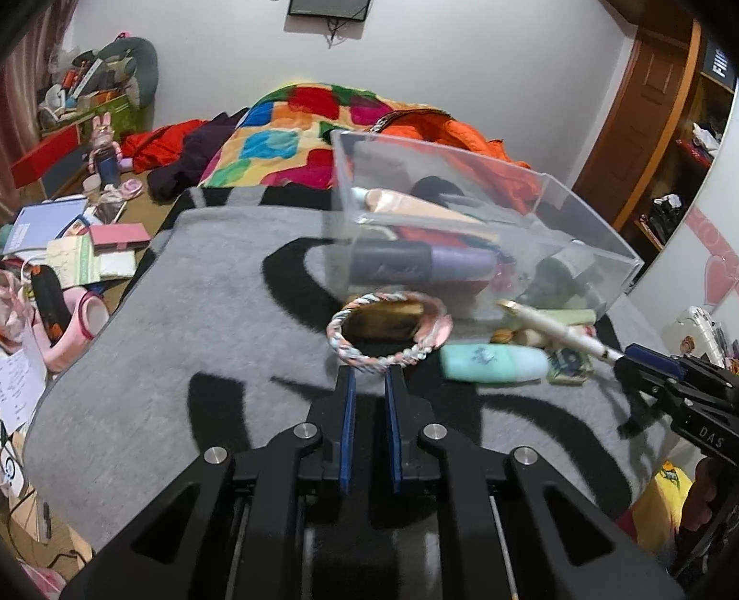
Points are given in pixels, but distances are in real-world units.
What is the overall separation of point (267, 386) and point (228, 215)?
162 millimetres

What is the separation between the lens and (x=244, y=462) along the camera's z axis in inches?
2.63

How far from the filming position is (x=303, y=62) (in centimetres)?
118.1

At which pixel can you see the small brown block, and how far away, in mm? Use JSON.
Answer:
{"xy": [385, 321], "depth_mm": 156}

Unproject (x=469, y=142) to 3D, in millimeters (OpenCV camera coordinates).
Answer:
(189, -298, 479)

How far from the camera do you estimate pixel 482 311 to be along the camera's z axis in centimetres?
18.8

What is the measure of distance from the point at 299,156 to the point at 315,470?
0.595m

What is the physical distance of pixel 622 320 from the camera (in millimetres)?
235

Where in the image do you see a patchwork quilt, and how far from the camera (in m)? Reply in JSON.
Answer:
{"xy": [295, 130], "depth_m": 0.609}

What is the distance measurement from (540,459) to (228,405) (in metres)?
0.126

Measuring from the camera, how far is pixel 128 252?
0.485 metres

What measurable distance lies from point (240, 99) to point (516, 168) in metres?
1.668

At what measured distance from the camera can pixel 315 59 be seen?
1.179 metres

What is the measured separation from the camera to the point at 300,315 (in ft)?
0.551

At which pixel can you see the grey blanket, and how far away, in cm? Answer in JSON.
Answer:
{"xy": [179, 326], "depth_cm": 14.4}

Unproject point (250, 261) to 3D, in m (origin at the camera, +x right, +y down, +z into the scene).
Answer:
(-0.083, -0.027, 0.192)

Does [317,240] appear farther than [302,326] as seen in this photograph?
Yes

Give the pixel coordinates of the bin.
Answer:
(467,220)

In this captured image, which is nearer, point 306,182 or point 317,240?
point 317,240

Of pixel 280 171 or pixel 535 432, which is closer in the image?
pixel 535 432

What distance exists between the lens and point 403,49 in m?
1.183
